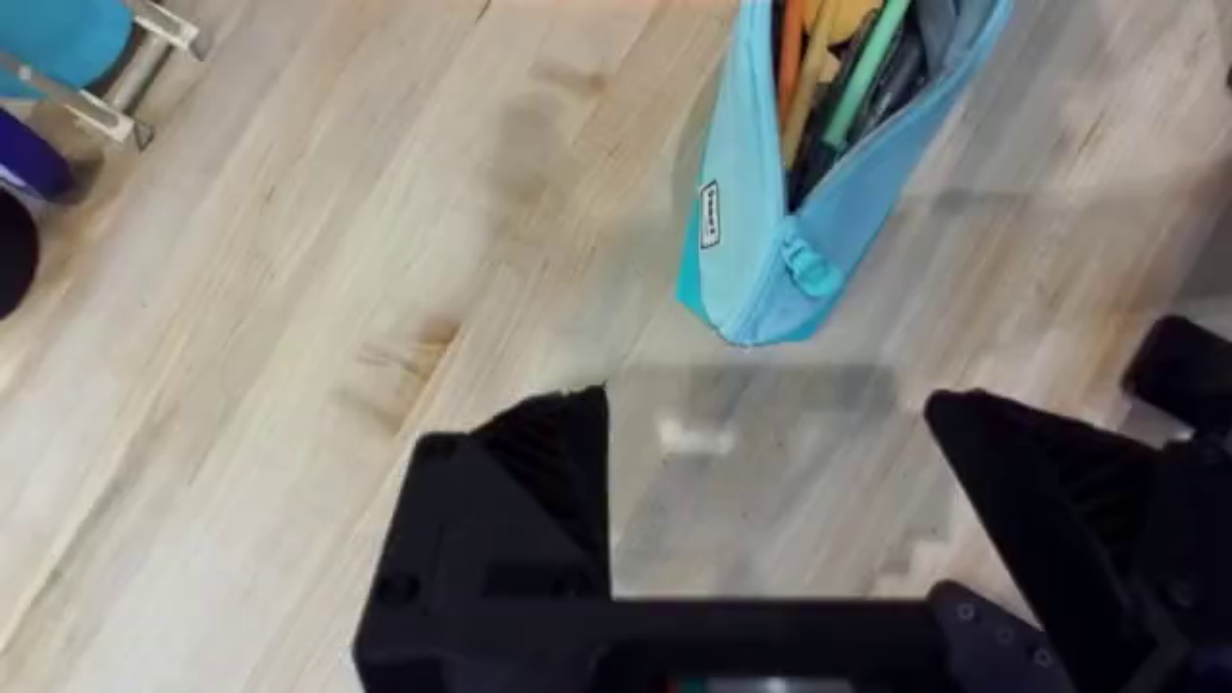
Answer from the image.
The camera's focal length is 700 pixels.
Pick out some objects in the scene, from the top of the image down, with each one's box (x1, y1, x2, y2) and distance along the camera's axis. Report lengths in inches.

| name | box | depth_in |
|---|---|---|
| light blue pencil case | [678, 0, 1013, 345] | 12.1 |
| orange pencil | [778, 0, 807, 129] | 14.3 |
| green pencil | [822, 0, 911, 152] | 13.6 |
| black pen | [789, 10, 880, 208] | 13.5 |
| black pen | [853, 31, 924, 141] | 14.0 |

